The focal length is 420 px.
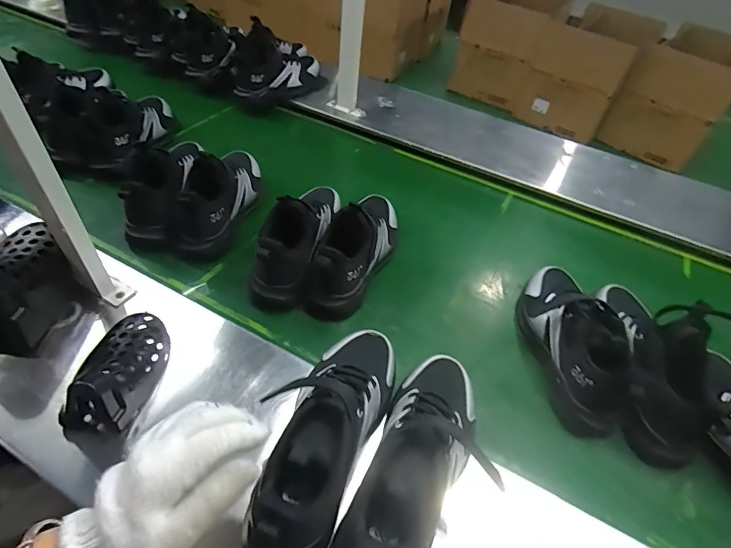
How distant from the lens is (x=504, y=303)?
2.094ft

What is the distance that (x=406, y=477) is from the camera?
1.099 feet

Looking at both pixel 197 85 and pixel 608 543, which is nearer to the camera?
pixel 608 543

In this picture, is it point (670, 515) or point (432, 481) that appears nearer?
point (432, 481)

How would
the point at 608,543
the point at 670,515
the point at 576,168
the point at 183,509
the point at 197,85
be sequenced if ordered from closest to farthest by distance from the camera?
the point at 183,509
the point at 608,543
the point at 670,515
the point at 576,168
the point at 197,85

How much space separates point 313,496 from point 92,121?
2.306ft

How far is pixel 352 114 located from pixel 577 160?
505 millimetres

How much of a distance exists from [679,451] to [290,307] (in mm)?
496

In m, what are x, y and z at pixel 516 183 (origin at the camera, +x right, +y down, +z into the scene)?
(0.304, -0.182, 0.840)

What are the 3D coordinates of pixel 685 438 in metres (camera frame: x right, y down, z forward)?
(0.343, 0.176, 0.447)

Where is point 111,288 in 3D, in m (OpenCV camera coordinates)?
(-0.331, 0.019, 0.544)

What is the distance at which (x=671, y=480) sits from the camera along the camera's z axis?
483 millimetres

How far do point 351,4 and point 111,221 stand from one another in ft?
1.967

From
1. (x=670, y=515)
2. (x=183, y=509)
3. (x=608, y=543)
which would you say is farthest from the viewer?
(x=670, y=515)

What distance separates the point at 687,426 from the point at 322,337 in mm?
425

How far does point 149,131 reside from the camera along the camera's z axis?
78.5 cm

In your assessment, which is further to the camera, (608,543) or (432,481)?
(608,543)

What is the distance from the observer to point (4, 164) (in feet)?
2.794

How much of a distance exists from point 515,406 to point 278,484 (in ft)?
1.167

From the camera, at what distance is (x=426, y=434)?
37.5 centimetres

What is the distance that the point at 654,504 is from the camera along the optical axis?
1.552ft

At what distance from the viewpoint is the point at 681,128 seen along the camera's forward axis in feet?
7.076

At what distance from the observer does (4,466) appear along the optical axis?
93.7cm
